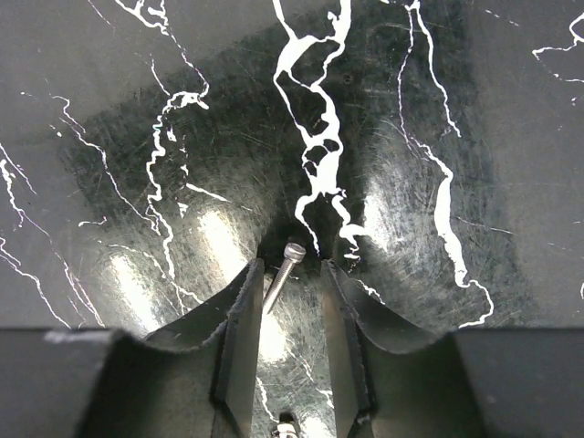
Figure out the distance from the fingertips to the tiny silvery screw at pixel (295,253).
7mm
